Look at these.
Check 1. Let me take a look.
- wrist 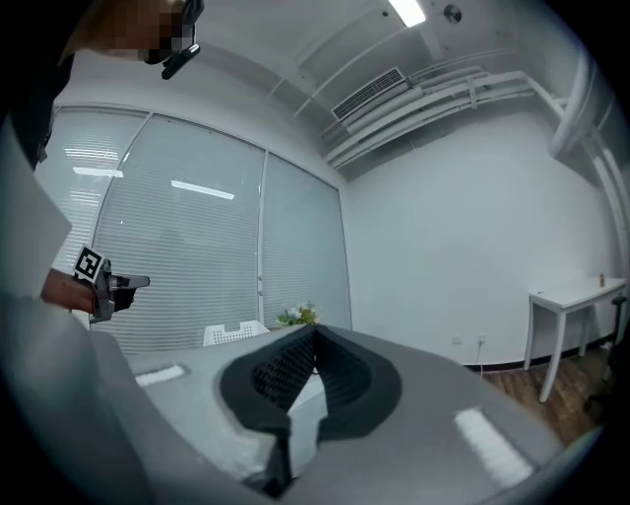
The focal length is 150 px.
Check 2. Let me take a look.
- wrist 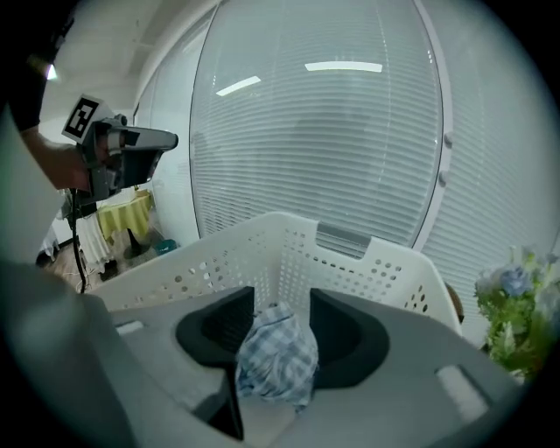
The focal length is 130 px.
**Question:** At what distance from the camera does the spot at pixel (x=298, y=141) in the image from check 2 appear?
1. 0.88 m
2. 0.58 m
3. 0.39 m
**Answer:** 3. 0.39 m

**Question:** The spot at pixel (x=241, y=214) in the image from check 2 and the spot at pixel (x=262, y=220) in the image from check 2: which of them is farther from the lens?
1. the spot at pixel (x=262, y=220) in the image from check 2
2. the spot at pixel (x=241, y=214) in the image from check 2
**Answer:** 2. the spot at pixel (x=241, y=214) in the image from check 2

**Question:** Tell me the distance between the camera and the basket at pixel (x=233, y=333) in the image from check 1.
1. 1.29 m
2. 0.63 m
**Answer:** 2. 0.63 m

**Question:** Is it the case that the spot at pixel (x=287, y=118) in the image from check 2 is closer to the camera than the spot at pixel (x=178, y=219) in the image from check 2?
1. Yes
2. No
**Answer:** 1. Yes

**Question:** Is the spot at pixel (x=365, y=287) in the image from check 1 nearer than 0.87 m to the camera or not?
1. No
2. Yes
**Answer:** 1. No

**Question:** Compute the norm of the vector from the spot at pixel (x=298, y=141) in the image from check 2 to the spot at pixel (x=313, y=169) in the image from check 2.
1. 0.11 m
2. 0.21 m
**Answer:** 1. 0.11 m

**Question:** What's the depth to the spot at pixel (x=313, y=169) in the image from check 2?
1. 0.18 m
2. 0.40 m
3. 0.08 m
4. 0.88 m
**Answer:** 2. 0.40 m

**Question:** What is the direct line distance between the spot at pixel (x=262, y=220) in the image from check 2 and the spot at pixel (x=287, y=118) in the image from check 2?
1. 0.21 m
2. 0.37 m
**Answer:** 2. 0.37 m

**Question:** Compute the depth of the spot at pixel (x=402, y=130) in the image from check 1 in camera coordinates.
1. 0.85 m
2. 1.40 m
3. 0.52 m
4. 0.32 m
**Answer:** 2. 1.40 m

